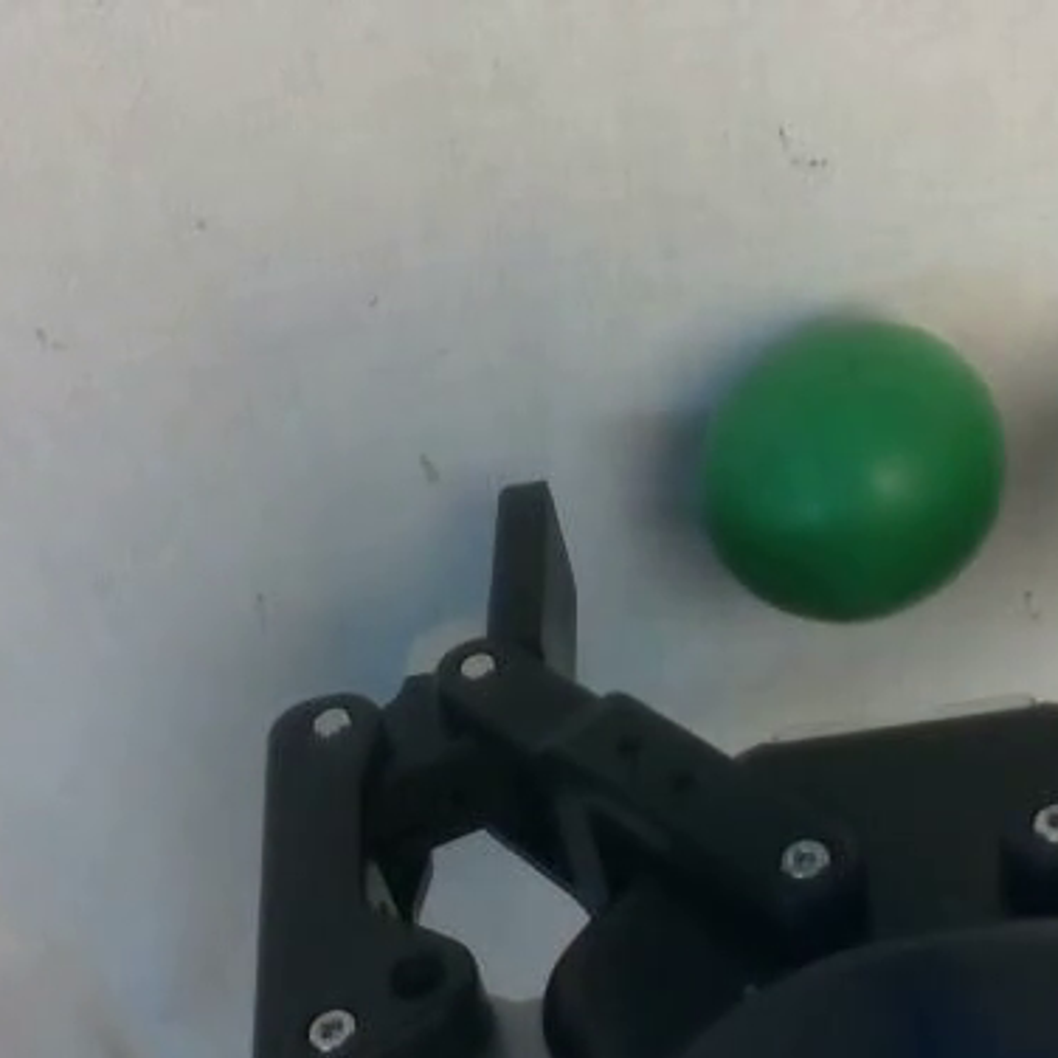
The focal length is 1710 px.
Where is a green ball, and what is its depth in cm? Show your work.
Pixel: (853, 465)
Edge pixels: (696, 468), (1003, 468)
Apparent size = 1003 - 696 = 307 px
Real size: about 4.3 cm
Distance from the camera = focal length * real size / apparent size = 1710 * 4.3 / 307 = 24.0 cm
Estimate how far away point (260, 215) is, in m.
0.237
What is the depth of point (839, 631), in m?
0.292
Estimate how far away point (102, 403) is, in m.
0.253
